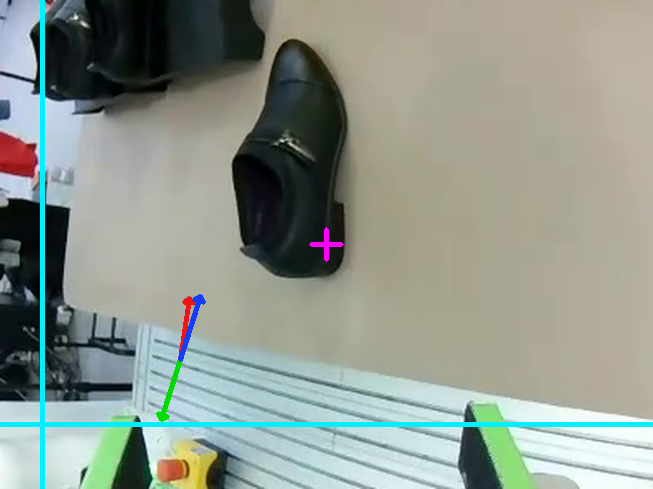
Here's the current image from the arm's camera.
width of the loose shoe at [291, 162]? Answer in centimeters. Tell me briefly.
A grasp on the loose shoe at [291, 162] requires a jaw opening of about 10.8cm.
